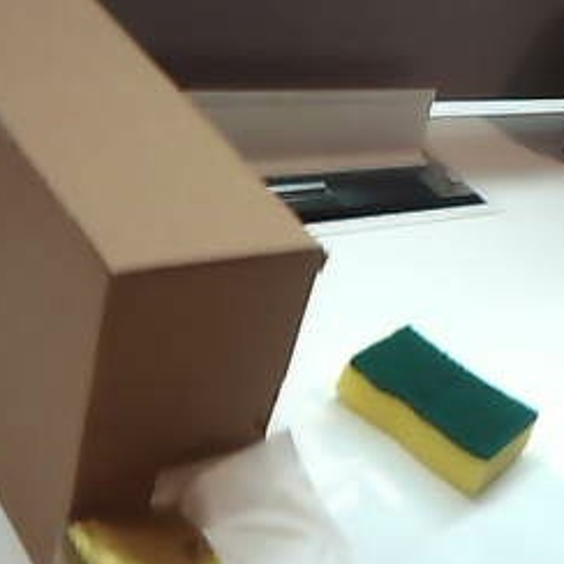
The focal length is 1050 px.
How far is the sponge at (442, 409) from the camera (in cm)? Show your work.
Real size ≈ 10.8 cm
Edge pixels: (363, 350), (511, 461)
Size in pixels = sqrt((511 - 363)^2 + (461 - 350)^2) = 185 px
Depth = focal length * real size / size in pixels = 1050 * 10.8 / 185 = 61.3 cm
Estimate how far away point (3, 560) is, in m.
0.458
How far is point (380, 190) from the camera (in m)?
0.865
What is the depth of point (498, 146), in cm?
102.5
